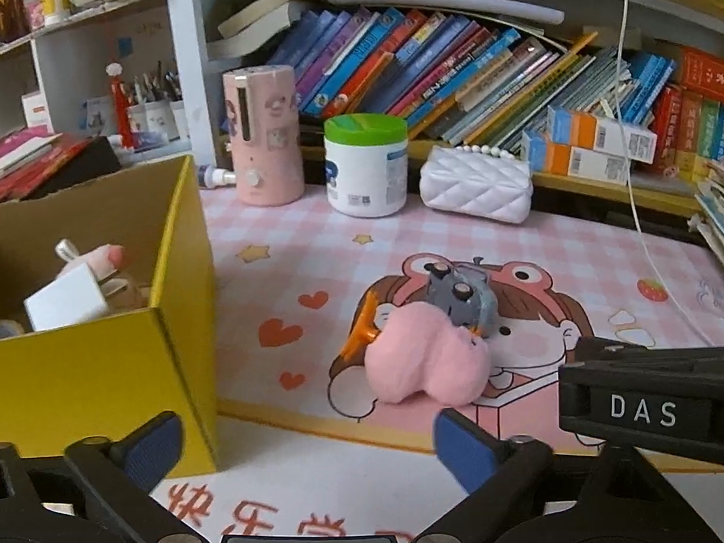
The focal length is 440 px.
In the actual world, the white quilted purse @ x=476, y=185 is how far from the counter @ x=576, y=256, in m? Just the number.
0.130

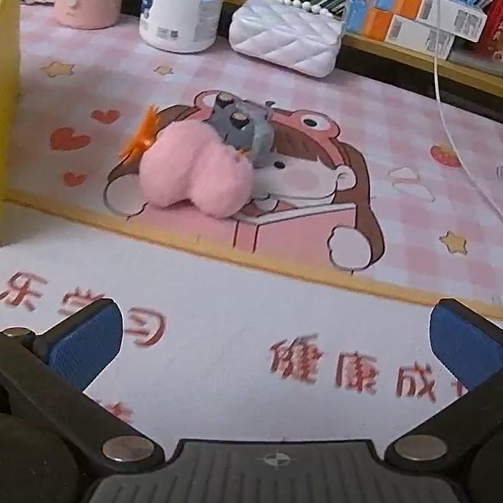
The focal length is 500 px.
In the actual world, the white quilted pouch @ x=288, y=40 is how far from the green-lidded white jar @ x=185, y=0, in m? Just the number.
0.119

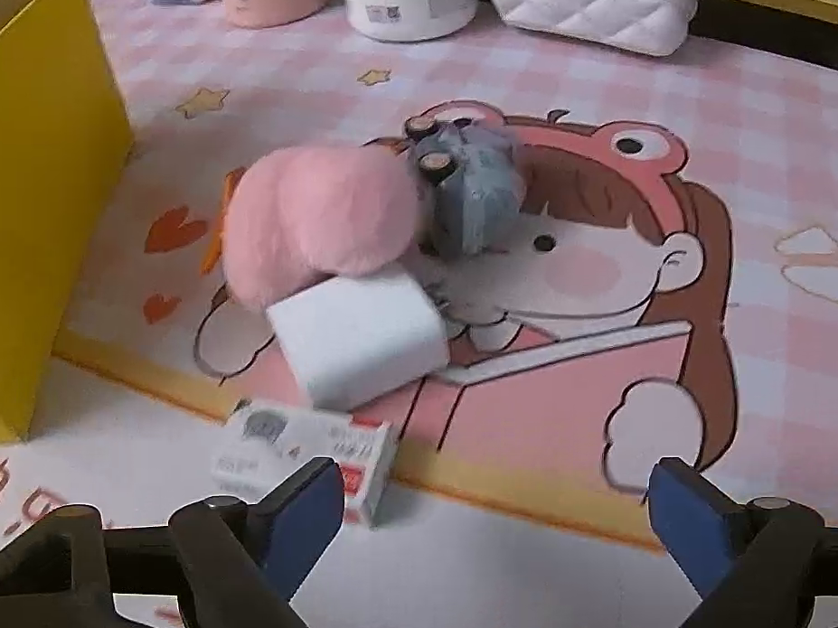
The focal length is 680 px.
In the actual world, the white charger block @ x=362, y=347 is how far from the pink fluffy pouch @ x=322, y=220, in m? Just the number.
0.045

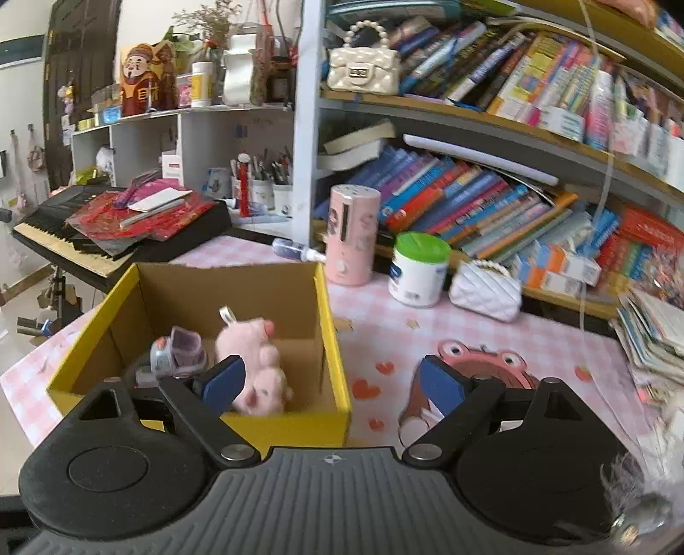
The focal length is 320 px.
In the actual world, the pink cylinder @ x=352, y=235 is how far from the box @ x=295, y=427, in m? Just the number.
0.362

